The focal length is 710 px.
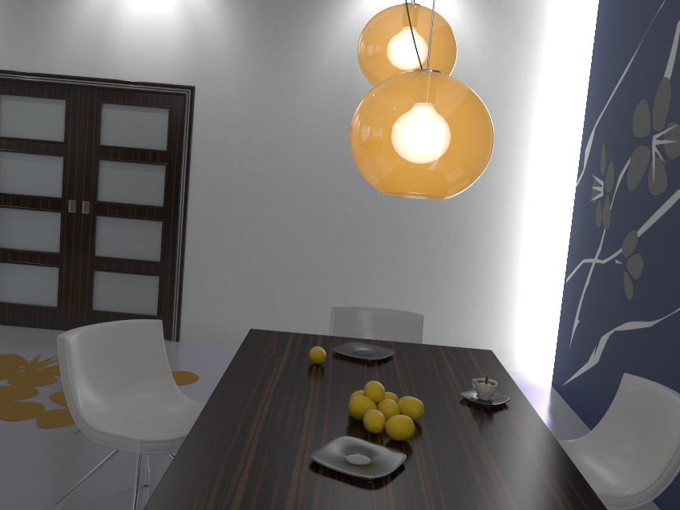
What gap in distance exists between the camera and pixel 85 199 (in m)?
5.70

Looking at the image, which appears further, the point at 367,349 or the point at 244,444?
the point at 367,349

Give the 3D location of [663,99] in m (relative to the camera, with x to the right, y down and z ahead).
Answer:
(1.79, -0.86, 3.91)

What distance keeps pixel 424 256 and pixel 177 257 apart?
199 centimetres

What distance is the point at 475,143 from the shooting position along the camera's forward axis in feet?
5.35

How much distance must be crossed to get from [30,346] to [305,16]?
3272 millimetres

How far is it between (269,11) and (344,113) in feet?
3.19

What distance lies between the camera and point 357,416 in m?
2.25

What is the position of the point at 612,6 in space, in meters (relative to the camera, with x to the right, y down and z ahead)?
(1.86, -1.70, 4.83)

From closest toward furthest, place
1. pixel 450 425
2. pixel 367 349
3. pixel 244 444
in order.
1. pixel 244 444
2. pixel 450 425
3. pixel 367 349

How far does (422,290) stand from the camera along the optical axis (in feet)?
18.8

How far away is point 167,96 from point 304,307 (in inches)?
78.8

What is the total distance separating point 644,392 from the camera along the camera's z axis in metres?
2.93

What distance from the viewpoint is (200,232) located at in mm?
5705

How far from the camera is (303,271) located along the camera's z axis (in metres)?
5.74

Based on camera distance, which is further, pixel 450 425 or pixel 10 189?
pixel 10 189

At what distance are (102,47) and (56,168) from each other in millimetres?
1033

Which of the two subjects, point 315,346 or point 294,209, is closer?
point 315,346

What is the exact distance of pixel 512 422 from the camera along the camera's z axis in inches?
93.9

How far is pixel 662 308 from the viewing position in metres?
3.73

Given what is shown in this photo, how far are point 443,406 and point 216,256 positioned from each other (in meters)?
3.55

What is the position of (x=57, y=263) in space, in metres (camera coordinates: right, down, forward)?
(-2.30, 0.07, 5.78)

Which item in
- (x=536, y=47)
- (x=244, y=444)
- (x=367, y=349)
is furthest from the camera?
(x=536, y=47)
